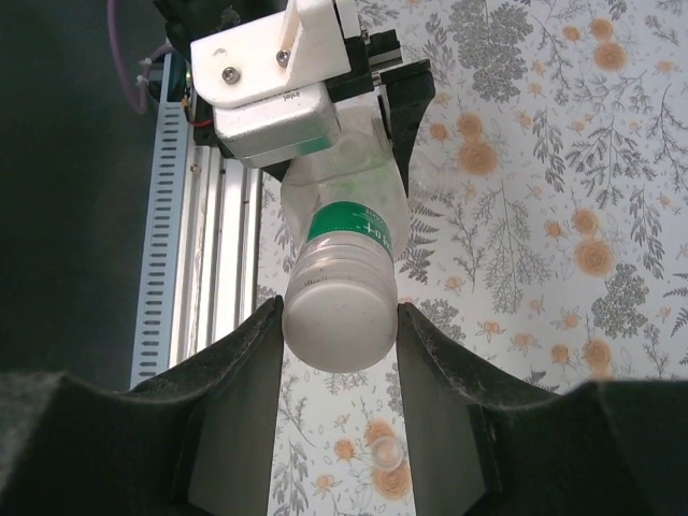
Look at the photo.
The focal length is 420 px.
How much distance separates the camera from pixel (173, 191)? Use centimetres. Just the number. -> 50.1
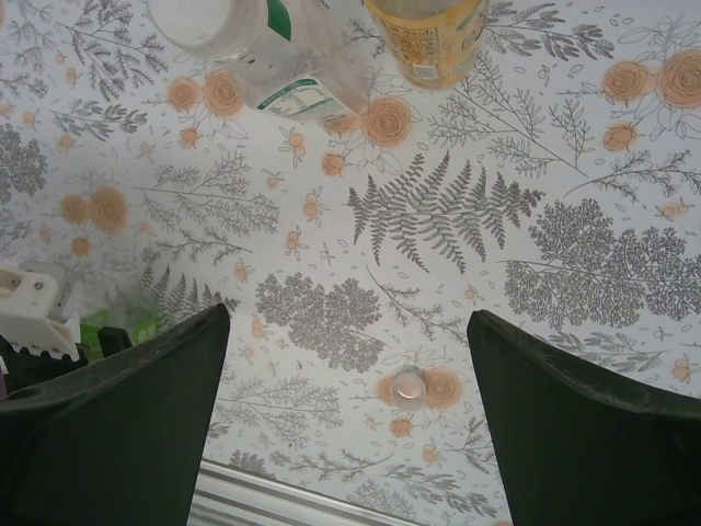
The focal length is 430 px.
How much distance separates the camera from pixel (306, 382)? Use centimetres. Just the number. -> 42.1
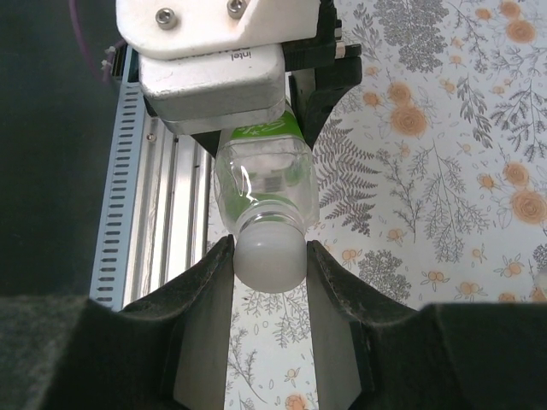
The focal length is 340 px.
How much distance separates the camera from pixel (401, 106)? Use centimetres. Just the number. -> 44.0
